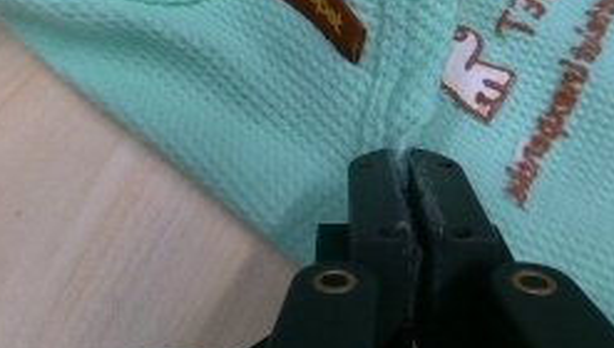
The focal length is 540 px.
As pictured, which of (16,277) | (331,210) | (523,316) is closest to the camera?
(523,316)

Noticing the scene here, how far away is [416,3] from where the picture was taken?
0.330ft

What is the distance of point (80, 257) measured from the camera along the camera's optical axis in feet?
0.395

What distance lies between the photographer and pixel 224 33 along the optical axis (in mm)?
114

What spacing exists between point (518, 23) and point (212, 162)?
0.074 meters

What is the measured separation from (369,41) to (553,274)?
5.6cm

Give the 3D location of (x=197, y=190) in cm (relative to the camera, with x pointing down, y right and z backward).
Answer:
(0.3, -2.2, -11.3)

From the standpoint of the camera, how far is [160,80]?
113 mm

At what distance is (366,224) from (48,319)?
0.076 meters

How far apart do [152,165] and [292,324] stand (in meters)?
0.069

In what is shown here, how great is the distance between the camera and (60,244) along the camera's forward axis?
0.398 ft

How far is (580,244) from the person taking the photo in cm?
9.7

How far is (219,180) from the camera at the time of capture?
0.105 m

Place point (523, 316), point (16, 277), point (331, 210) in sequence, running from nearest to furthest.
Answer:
point (523, 316)
point (331, 210)
point (16, 277)

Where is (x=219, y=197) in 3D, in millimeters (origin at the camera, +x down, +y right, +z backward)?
(5, -17, -108)

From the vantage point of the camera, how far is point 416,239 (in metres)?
0.084

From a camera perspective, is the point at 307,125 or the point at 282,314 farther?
the point at 307,125

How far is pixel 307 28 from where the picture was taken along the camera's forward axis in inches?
4.42

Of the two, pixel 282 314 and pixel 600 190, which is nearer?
pixel 282 314

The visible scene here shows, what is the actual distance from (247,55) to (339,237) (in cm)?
4.6

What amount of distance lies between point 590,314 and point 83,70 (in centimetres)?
10.2

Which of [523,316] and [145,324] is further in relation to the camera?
[145,324]

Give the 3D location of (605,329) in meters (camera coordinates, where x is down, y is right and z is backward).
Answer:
(0.018, 0.034, -0.059)
